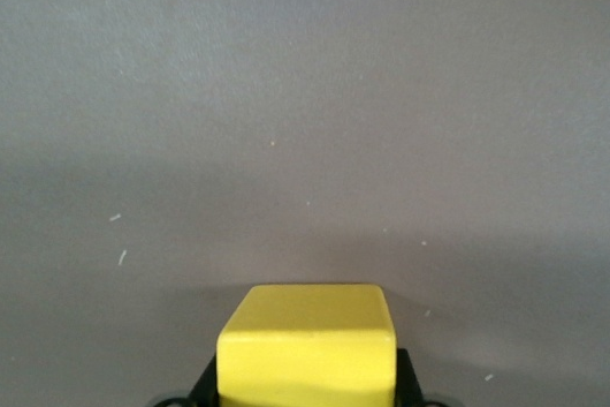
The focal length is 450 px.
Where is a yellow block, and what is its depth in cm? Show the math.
Location: (309, 352)
Edge pixels: (219, 385), (394, 385)
Apparent span = 394 − 219 = 175 px
Real span ≈ 4.9 cm
Distance = focal length × real span / apparent span = 450 × 4.9 / 175 = 12.6 cm
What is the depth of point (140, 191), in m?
0.17
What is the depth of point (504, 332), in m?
0.17
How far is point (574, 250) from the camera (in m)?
0.17
